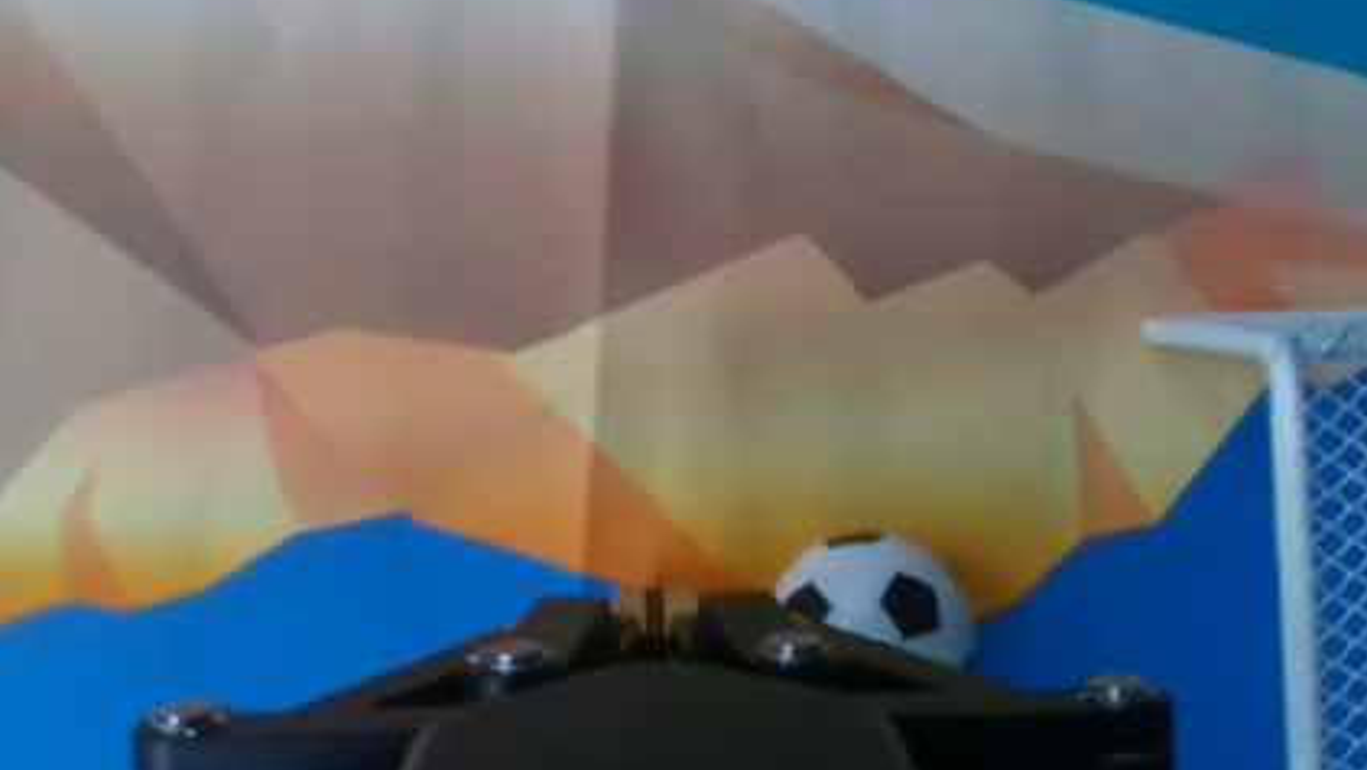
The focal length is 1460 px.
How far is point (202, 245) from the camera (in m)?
0.257
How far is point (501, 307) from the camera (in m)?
0.258
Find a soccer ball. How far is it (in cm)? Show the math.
Location: (871, 589)
Endpoints: (796, 560), (969, 616)
Apparent size = √((969 - 796)² + (616 - 560)²) = 182 px
Physical size ≈ 2.8 cm
Depth = focal length × physical size / apparent size = 1460 × 2.8 / 182 = 22.5 cm
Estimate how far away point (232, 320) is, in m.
0.256
